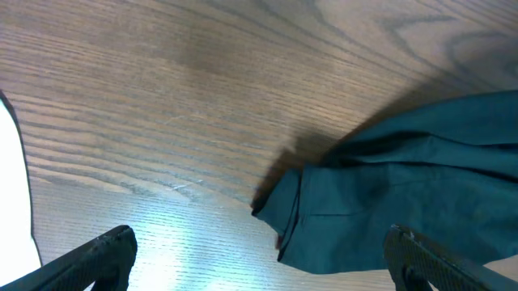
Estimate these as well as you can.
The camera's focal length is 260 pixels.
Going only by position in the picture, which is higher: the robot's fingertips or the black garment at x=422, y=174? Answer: The black garment at x=422, y=174.
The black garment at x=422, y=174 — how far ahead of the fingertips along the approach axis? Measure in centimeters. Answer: Approximately 20.9 centimeters.
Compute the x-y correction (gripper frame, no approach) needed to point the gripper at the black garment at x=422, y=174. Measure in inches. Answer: 8.0 inches to the right, 4.1 inches down.
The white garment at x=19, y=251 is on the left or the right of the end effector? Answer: Left.
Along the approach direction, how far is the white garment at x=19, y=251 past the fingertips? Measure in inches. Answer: Approximately 4.3 inches.
